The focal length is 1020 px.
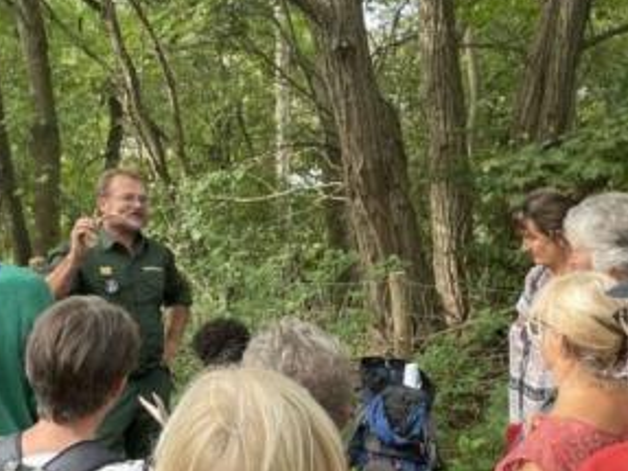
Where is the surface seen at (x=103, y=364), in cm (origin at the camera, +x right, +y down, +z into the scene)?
(-47, 29, 229)

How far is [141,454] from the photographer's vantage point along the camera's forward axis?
4.70 metres

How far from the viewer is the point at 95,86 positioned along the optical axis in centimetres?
1578

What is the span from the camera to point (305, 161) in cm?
1140

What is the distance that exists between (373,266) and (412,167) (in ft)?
10.7

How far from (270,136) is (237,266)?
8.14 metres

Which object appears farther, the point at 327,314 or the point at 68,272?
the point at 327,314

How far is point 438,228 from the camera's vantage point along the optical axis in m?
7.61

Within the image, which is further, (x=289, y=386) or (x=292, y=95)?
(x=292, y=95)

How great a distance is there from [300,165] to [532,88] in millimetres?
4362

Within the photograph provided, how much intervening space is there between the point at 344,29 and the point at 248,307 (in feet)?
6.59

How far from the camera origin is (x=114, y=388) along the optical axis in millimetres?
2336

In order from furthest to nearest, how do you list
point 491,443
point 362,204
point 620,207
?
point 362,204
point 491,443
point 620,207

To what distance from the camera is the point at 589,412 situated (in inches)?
89.8

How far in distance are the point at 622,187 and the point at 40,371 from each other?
5141 millimetres

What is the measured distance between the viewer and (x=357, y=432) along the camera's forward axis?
4.99 metres

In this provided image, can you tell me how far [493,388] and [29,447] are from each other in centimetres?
471

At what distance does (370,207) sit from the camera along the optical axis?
705 cm

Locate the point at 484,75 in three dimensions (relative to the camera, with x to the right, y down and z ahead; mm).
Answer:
(2235, -2095, 13242)

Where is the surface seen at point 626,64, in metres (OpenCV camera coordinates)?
(2.40, -1.31, 7.74)

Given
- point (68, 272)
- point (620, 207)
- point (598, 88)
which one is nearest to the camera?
point (620, 207)

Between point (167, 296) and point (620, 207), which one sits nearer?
point (620, 207)

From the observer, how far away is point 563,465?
2188 millimetres
